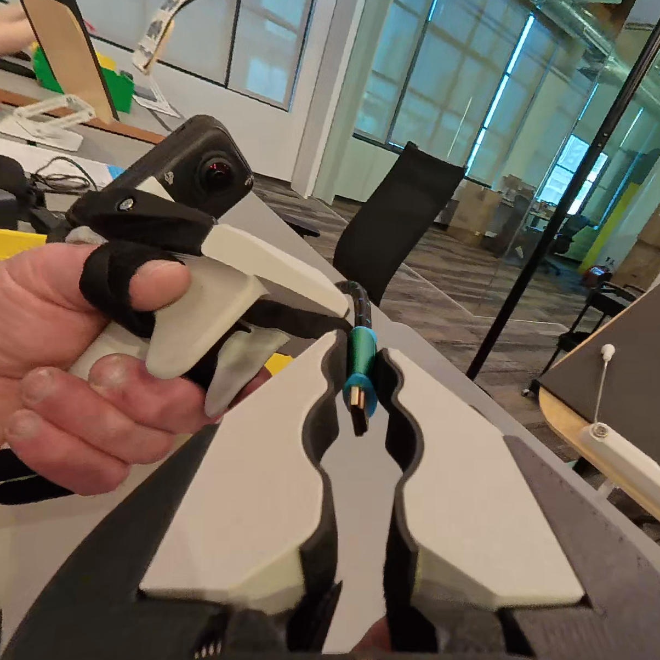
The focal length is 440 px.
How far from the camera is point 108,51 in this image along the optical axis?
4.433m

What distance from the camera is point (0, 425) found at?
0.189 m

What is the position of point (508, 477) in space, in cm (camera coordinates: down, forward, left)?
(2.9, 7.8, -3.4)

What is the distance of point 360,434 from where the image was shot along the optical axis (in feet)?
0.435

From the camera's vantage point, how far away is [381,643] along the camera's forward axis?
11.33 inches

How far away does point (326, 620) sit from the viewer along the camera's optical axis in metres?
0.297

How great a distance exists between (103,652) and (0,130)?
1.461 m

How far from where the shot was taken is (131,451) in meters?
0.183

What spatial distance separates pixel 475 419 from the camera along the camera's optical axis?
94mm

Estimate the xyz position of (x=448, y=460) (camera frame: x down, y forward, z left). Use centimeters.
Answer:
(2.7, 8.2, -2.4)

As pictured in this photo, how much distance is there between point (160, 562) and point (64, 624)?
1.3 centimetres

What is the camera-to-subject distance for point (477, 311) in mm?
3713

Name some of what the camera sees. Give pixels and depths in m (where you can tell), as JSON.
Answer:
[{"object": "pole stand", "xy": [577, 180], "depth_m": 1.683}, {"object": "cable", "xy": [358, 297]}, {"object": "chair", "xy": [394, 214], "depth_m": 1.376}]

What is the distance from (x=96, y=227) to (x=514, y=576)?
191mm
